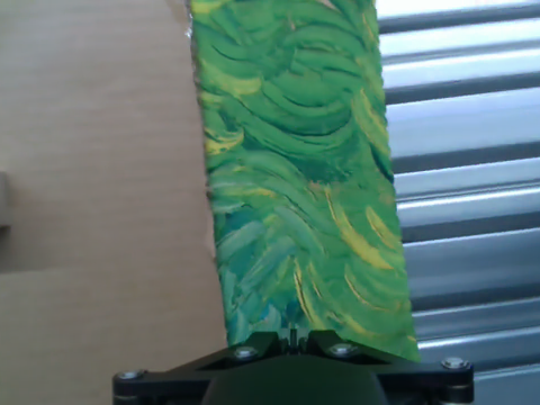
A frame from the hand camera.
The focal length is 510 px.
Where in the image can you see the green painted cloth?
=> (294, 169)
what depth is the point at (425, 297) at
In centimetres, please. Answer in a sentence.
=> The point at (425, 297) is at a depth of 28.4 cm.
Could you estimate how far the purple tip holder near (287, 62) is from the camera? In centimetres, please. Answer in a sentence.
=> I don't see a purple tip holder.
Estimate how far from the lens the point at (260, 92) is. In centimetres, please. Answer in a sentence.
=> The range from the camera to the point at (260, 92) is 28.4 cm.
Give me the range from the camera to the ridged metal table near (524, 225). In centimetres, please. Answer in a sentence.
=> Seen from the camera, the ridged metal table near (524, 225) lies at a depth of 28.2 cm.
